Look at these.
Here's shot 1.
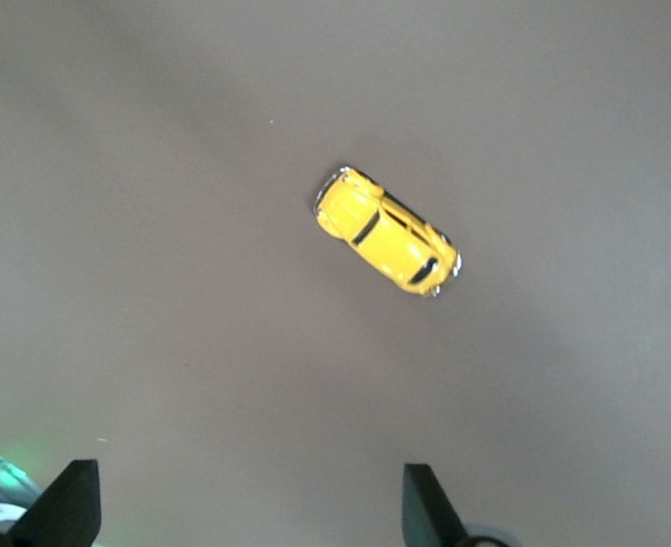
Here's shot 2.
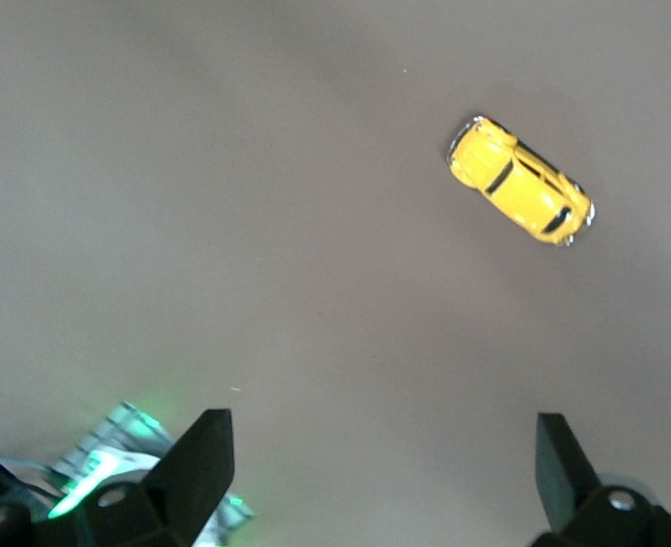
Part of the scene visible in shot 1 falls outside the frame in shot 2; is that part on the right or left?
right
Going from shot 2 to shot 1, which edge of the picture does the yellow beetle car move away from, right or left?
right
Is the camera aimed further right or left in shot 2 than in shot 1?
left
